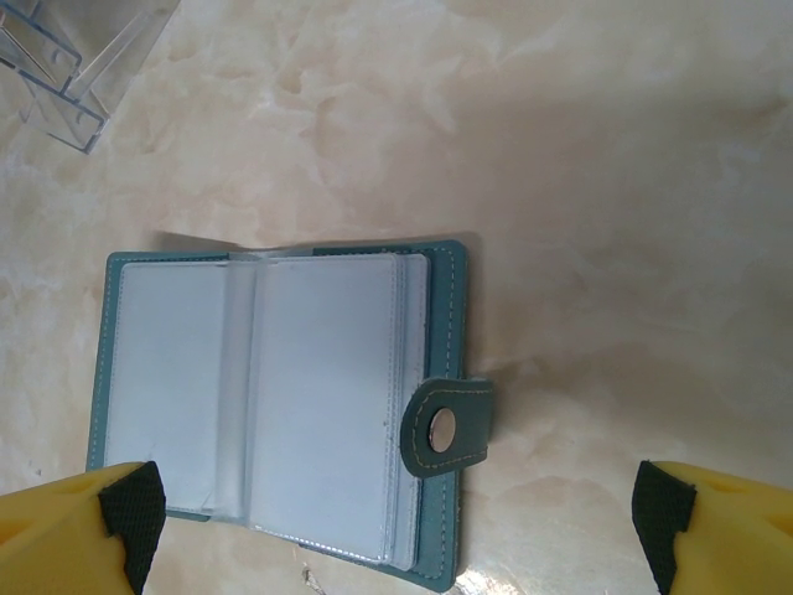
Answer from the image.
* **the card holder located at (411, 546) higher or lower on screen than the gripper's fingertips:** lower
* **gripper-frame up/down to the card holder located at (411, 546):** 5.5 centimeters down
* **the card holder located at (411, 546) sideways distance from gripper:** 0.4 centimeters right
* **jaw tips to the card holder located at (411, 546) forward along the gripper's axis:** 3.0 centimeters
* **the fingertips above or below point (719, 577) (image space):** above
